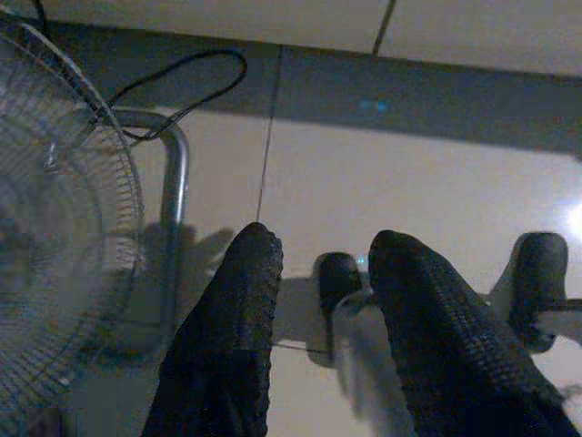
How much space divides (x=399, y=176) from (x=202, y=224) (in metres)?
0.334

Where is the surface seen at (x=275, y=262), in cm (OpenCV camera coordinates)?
(-0.4, 1.1, 9.1)

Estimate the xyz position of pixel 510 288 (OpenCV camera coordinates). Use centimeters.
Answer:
(35.5, 11.5, 59.9)

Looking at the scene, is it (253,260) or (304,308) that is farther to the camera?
(304,308)

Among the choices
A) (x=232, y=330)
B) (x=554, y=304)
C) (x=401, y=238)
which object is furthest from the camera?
(x=554, y=304)

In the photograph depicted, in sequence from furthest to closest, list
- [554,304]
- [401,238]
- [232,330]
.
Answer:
[554,304] > [401,238] > [232,330]

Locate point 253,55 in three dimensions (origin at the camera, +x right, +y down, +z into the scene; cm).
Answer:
(-6.5, -26.0, 59.0)

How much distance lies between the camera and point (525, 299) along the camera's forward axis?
57.1 cm

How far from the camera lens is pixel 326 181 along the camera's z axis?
23.92 inches

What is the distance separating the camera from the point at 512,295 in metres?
0.598

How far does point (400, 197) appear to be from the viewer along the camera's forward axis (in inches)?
23.74

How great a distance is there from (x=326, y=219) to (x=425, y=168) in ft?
0.586

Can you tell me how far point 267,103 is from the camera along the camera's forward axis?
60.0 cm

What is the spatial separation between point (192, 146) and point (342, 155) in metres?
0.243

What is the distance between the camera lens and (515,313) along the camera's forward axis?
1.917 ft

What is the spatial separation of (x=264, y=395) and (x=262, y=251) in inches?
1.20

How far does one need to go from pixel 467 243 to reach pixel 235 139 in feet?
1.366

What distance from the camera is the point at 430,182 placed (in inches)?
23.52

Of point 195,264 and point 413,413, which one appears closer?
point 413,413

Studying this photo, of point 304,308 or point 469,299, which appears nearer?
point 469,299

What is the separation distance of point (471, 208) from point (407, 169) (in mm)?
122

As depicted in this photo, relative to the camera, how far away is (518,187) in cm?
59.0

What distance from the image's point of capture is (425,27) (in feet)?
1.576
